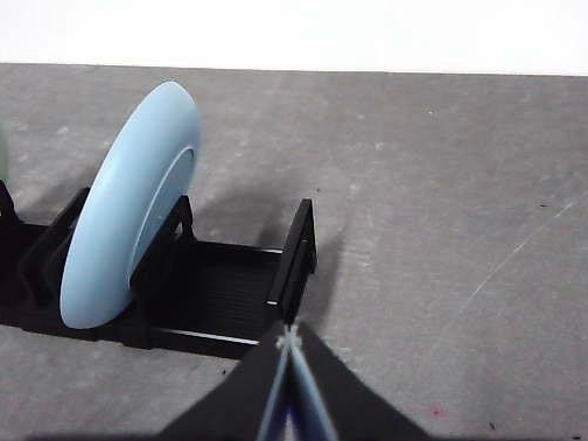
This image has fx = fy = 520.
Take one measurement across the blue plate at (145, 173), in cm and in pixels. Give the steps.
Real size ≈ 18.1 cm
Edge pixels: (68, 326), (188, 93)
Size in the image = √((188 − 68)² + (326 − 93)²) = 262 px
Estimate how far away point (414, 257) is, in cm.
48.1
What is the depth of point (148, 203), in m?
0.340
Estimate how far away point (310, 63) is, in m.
0.783
